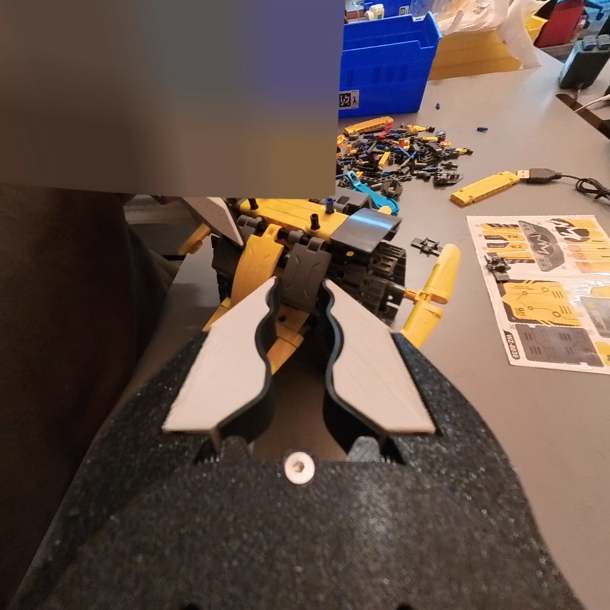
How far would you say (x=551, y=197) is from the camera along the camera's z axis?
12.37 inches

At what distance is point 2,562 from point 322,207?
0.974ft

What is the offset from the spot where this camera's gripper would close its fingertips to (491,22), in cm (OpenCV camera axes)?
(39.3, -58.3, 38.8)

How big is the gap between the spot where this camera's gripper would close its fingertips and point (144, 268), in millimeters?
214

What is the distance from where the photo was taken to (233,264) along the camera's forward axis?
16.7 cm

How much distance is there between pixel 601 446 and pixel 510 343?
8.1 centimetres

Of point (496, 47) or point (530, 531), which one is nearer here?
point (530, 531)

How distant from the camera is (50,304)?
0.18 metres

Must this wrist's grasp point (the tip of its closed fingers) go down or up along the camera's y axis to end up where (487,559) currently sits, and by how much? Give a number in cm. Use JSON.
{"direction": "down", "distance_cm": 5.5}

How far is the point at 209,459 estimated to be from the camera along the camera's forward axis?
6.0 cm

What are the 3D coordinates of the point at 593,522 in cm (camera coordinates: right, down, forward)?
(17.0, 12.8, 15.1)

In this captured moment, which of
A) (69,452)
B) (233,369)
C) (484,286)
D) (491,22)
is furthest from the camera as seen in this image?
(491,22)

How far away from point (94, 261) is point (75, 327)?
0.06 meters

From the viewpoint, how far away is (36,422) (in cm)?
17.4

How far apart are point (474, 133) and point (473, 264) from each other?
30.4 centimetres

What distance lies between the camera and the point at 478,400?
0.646 feet

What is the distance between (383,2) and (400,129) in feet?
4.38

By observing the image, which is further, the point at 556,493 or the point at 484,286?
the point at 484,286

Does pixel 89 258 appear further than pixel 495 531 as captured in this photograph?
Yes

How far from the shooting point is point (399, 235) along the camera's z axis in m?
0.31

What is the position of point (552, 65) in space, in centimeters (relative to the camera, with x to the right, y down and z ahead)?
(52.5, -50.8, 54.3)

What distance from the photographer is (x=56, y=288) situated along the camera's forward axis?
0.19 meters

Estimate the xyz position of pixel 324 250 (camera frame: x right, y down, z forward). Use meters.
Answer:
(0.011, -0.031, 0.146)

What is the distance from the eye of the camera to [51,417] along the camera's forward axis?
0.18m

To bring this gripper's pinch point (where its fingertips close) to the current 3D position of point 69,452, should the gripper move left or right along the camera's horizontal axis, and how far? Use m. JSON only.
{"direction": "left", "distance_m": 0.184}

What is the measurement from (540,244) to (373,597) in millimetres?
356

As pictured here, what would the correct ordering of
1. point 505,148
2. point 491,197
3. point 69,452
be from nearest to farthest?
1. point 69,452
2. point 491,197
3. point 505,148
